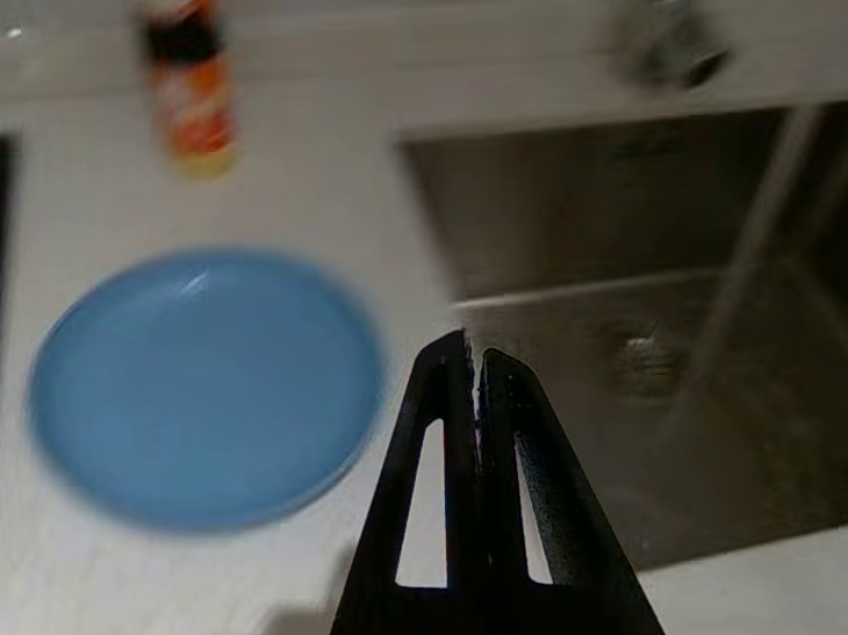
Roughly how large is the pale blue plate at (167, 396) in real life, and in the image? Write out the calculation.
Physical size ≈ 20.0 cm
Edge pixels: (31, 417), (381, 364)
Apparent size = √((381 - 31)² + (417 - 364)²) = 354 px
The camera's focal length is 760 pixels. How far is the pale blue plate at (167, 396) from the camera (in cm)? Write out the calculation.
Distance = focal length × physical size / apparent size = 760 × 20.0 / 354 = 42.9 cm
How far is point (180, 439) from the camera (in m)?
0.433
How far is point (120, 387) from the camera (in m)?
0.448
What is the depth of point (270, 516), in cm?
39.2
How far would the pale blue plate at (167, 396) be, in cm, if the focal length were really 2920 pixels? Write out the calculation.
Distance = focal length × physical size / apparent size = 2920 × 20.0 / 354 = 165.0 cm
